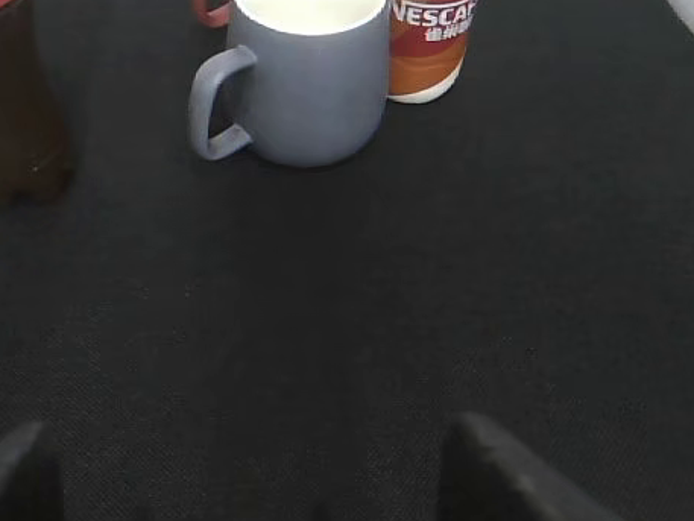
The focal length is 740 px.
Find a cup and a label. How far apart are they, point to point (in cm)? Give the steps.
Cup: pixel (304, 66), depth ≈ 35.1 cm
Label: pixel (432, 14), depth ≈ 38.9 cm
Gap across the image ≈ 7.9 cm
Depth gap = 38.9 - 35.1 = 3.8 cm
Straight-line distance = √(gap across the image² + depth gap²) = √(7.9² + 3.8²) = 8.8 cm
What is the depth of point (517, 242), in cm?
36.1
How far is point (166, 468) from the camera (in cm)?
29.6
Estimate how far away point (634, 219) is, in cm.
36.8
